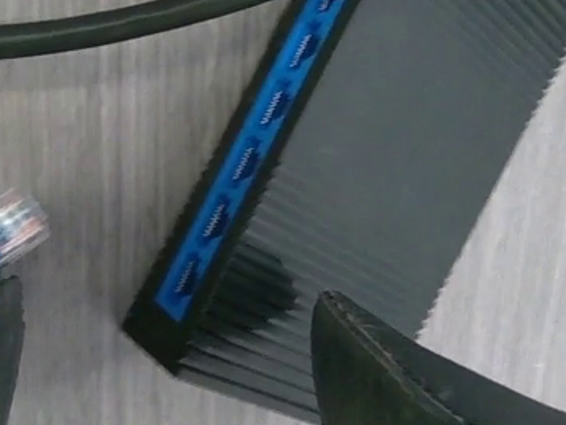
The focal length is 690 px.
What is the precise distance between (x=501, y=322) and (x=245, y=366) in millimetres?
125

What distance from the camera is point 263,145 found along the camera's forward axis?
6.01 inches

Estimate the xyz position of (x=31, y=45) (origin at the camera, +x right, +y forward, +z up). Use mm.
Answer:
(-48, 125, 32)

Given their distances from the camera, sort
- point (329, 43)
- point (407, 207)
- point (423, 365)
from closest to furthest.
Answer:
point (423, 365) → point (329, 43) → point (407, 207)

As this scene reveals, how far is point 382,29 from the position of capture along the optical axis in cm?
15.3

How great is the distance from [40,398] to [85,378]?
12 mm

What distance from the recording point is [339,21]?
149 mm

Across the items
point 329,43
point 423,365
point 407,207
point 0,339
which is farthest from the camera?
point 407,207

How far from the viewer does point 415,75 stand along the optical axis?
0.529 ft

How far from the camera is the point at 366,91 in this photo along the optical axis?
0.155 metres

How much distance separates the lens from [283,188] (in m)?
0.148

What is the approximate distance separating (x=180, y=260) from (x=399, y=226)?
0.174 feet

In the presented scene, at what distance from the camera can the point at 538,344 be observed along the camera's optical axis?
0.869 feet

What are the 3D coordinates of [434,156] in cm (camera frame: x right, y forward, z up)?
(3.5, 17.1, 1.3)

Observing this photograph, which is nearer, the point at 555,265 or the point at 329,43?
the point at 329,43

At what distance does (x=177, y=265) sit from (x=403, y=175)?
56mm

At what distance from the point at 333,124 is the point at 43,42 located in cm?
6.3

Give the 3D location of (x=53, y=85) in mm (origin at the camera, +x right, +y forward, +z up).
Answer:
(-48, 140, 27)

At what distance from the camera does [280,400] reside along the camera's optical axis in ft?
0.531

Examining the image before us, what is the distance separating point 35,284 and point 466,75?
111 mm

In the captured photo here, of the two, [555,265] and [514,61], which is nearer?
[514,61]

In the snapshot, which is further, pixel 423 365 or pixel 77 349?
pixel 77 349

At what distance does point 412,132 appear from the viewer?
165 mm
